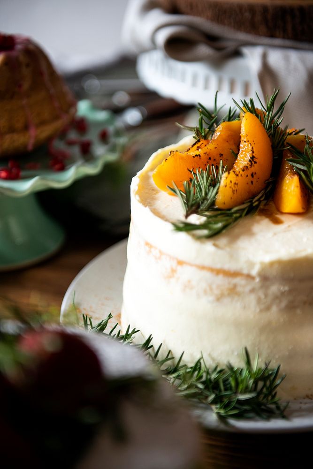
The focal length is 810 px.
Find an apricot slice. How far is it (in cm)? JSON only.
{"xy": [247, 166], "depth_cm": 49.8}
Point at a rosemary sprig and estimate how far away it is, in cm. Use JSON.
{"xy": [215, 380], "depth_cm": 48.1}
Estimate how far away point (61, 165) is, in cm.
68.4
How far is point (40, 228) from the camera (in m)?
0.730
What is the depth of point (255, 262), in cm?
46.7
